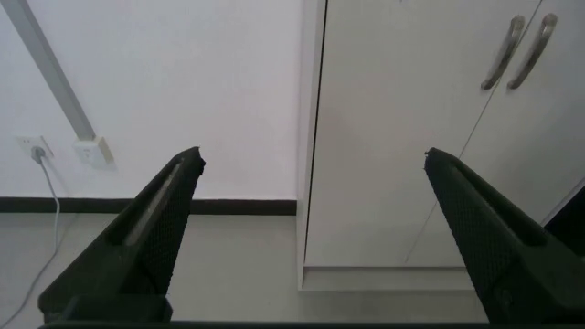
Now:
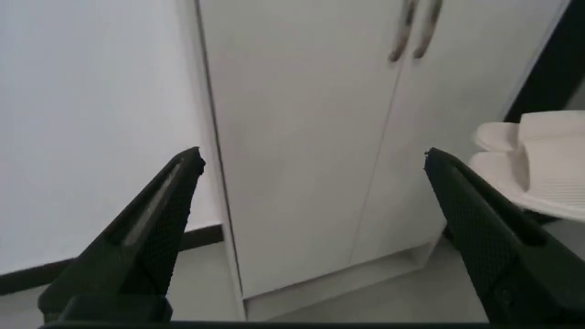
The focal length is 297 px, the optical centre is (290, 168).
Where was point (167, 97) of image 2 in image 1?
[276, 87]
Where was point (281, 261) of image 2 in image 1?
[343, 244]
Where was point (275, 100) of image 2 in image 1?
[368, 111]
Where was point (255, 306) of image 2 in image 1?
[312, 276]
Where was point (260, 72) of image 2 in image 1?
[359, 88]
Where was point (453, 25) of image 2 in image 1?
[560, 60]
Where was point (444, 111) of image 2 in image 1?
[534, 140]
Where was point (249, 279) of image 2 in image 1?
[312, 251]
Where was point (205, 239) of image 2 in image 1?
[281, 211]
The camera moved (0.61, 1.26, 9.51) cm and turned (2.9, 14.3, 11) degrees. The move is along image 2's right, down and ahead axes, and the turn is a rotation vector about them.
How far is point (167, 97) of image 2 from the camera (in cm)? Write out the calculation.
Match in image 1: (276, 87)
Lens distortion: small
Without the rotation = (276, 87) rotated by (-2.9, -14.3, -11) degrees = (186, 111)
Disparity in x = 186 - 167 = 19 px
Pixels from centre = 186 - 290 = -104 px
Depth = (focal length * move right - pixels from centre * move ahead) / disparity = (297 * 0.61 - (-104) * 9.51) / 19 = (181.17 - (-989.04)) / 19 = 1170.21 / 19 = 61.6 cm
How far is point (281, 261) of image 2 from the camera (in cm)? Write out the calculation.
Match in image 1: (343, 244)
Lens distortion: small
Without the rotation = (343, 244) rotated by (-2.9, -14.3, -11) degrees = (284, 254)
Disparity in y = 254 - 261 = -7 px, too small to triangulate
Depth by eye: about 61.0 cm
